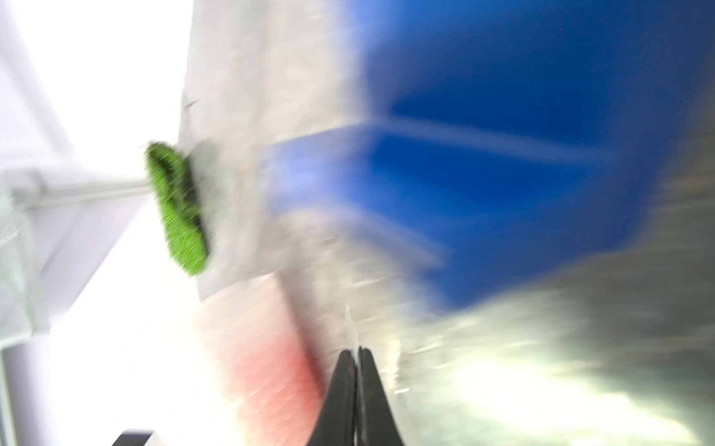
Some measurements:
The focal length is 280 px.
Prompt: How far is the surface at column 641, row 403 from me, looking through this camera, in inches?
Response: about 3.0 in

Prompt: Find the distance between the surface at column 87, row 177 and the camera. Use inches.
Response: about 26.0 in

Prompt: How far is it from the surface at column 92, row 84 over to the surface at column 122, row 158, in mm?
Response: about 262 mm

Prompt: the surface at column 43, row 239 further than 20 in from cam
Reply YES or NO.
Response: YES

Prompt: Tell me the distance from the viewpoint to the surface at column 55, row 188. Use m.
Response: about 0.661 m

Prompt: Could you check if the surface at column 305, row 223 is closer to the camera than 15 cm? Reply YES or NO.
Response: NO

